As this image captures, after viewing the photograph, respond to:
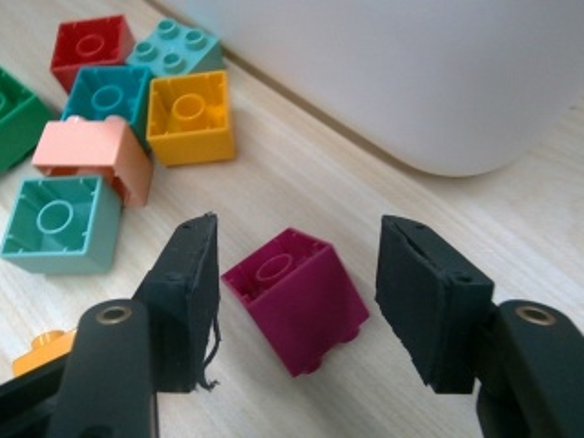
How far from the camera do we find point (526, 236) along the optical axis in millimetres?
152

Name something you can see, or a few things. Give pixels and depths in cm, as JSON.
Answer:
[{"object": "pink block", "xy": [95, 157], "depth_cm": 13.4}, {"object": "yellow-orange block", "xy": [188, 115], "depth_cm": 16.3}, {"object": "light teal block", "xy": [176, 46], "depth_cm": 17.5}, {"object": "magenta block", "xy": [296, 294], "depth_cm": 9.6}, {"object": "turquoise block", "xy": [61, 223], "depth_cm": 14.1}, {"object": "red block", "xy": [92, 48], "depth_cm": 18.0}]

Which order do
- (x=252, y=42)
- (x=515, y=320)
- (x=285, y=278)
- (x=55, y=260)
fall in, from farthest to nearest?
(x=252, y=42)
(x=55, y=260)
(x=285, y=278)
(x=515, y=320)

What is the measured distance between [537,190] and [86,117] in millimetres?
185

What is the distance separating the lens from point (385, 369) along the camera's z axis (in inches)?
5.22

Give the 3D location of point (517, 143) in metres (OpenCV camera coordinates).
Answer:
(0.072, -0.024, 0.131)

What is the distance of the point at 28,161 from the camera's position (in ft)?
0.563

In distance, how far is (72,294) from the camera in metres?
0.144

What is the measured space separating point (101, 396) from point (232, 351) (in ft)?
0.293

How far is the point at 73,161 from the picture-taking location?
13.3cm

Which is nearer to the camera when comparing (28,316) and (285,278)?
(285,278)

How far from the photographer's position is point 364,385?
0.428 feet

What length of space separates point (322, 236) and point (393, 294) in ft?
0.214

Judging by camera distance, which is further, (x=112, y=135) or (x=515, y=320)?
(x=112, y=135)

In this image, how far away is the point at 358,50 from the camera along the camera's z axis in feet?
0.409

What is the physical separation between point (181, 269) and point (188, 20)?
0.520ft

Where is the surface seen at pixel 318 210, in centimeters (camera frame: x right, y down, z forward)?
(1.0, -0.3, 15.8)

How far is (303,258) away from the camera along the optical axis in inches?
4.34
